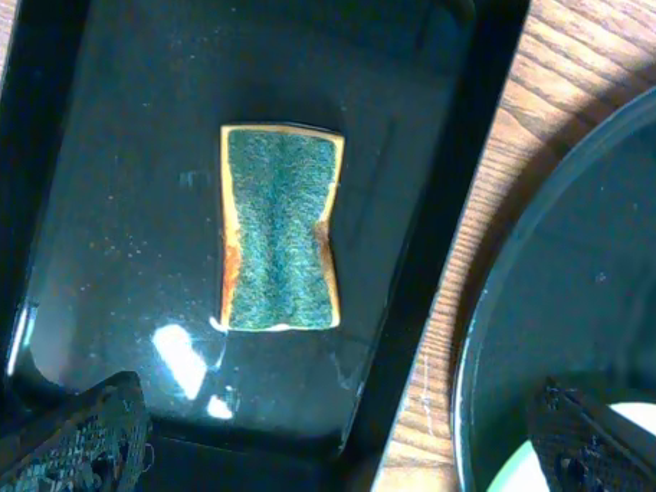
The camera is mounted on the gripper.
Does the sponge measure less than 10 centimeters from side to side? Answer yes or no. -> Yes.
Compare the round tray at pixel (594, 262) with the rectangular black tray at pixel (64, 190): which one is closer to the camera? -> The rectangular black tray.
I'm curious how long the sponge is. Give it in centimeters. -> 9.5 centimeters.
